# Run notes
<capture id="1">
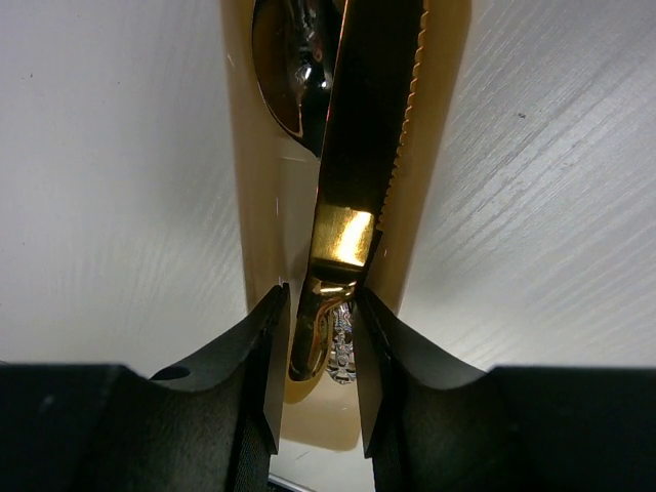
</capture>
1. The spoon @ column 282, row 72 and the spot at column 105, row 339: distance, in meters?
0.184m.
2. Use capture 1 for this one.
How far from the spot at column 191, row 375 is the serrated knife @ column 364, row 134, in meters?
0.069m.
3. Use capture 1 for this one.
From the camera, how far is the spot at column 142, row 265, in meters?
0.168m.
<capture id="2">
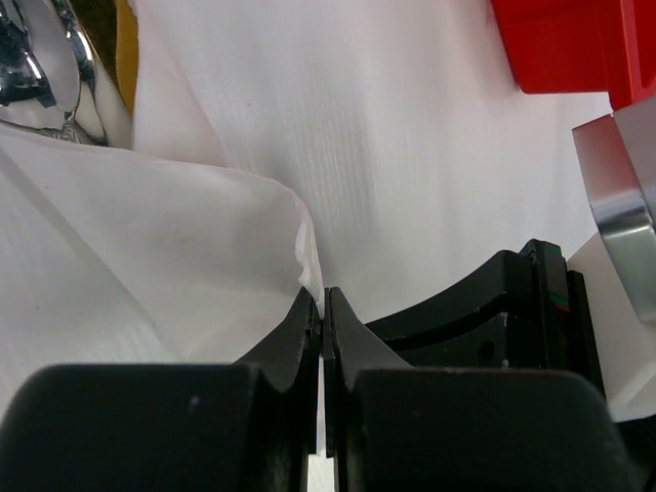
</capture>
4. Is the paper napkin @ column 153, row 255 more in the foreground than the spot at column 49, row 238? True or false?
False.
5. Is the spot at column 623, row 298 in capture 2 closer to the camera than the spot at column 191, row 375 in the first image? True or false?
False.
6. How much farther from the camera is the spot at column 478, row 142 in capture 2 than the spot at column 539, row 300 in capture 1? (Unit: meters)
0.141m.
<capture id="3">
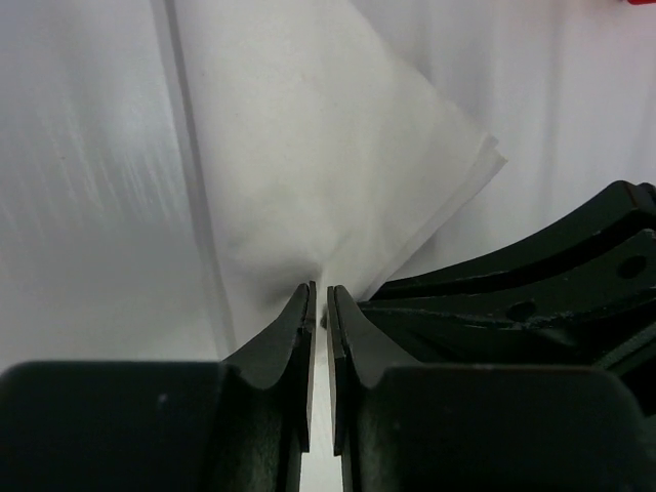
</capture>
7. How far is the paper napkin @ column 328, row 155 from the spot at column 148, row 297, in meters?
0.083m.
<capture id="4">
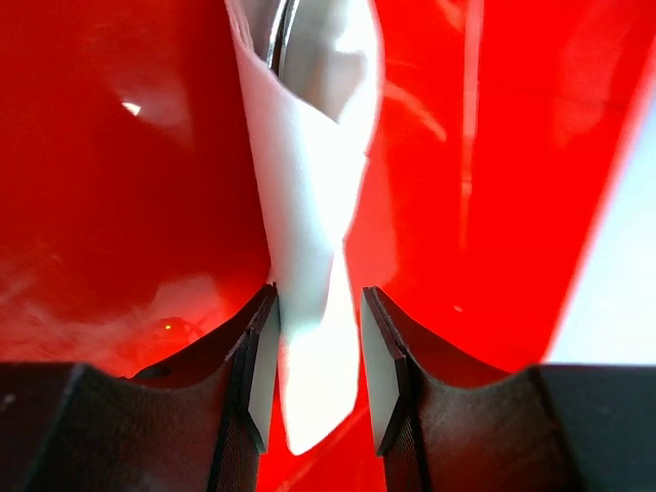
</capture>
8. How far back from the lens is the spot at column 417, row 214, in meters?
0.231m.
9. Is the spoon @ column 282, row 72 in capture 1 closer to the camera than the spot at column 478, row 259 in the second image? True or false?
True.
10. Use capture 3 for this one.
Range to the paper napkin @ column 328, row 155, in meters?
0.153m.
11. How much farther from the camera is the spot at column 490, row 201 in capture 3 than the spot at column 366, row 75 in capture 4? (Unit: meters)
0.106m.
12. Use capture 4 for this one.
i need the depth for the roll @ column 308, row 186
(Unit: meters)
0.117m.
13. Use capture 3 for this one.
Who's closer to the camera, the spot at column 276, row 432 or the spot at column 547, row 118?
The spot at column 276, row 432.
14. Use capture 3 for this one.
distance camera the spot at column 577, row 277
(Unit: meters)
0.122m.
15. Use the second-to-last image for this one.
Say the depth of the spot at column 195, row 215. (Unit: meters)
0.139m.
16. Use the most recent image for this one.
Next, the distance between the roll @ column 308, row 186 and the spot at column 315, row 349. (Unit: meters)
0.067m.
